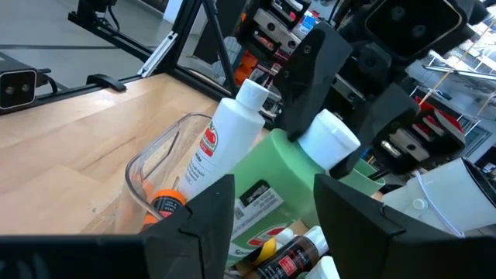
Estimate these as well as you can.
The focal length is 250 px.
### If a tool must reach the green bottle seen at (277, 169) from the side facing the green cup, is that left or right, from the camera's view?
right

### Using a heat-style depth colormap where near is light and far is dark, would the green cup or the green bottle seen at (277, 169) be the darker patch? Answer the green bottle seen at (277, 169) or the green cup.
the green cup

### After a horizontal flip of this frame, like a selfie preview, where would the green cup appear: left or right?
left

